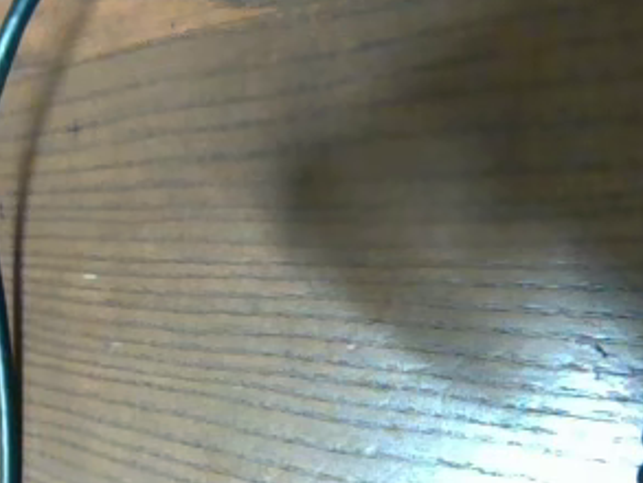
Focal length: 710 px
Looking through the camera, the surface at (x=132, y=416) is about 16.7 centimeters away.
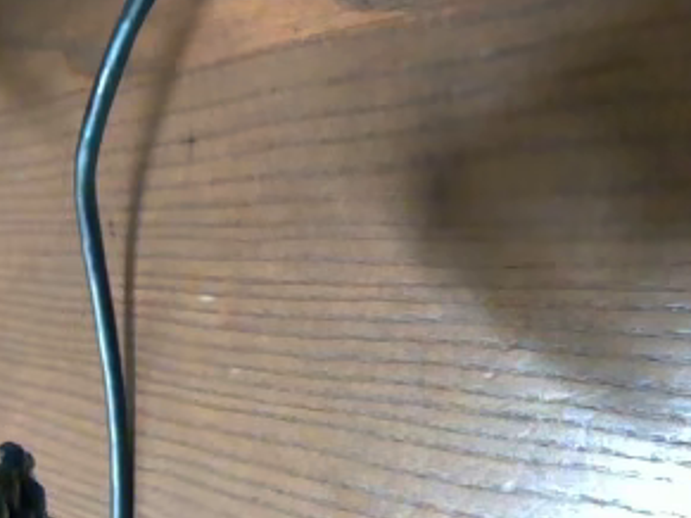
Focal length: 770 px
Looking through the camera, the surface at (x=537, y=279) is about 12.4 centimeters away.
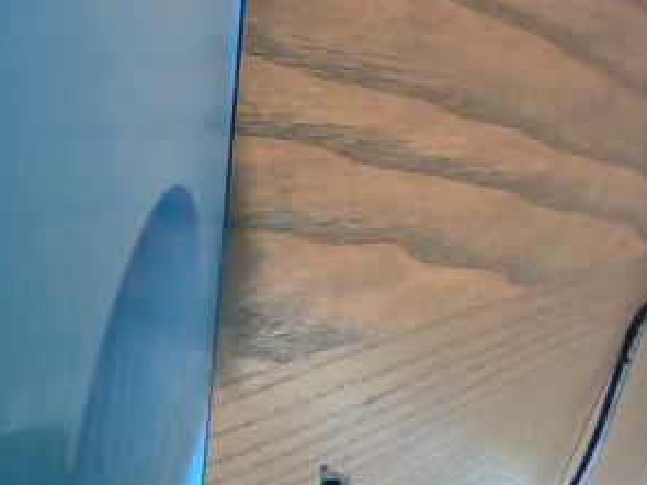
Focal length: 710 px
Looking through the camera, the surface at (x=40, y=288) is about 7.4 centimeters away.
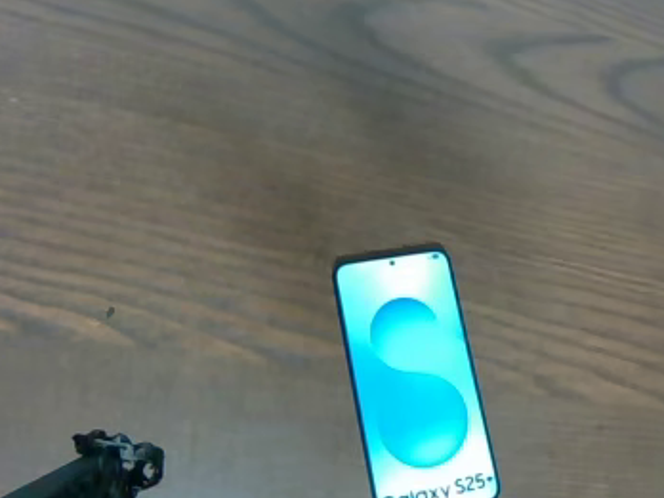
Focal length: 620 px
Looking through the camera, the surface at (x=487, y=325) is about 39.3 centimeters away.
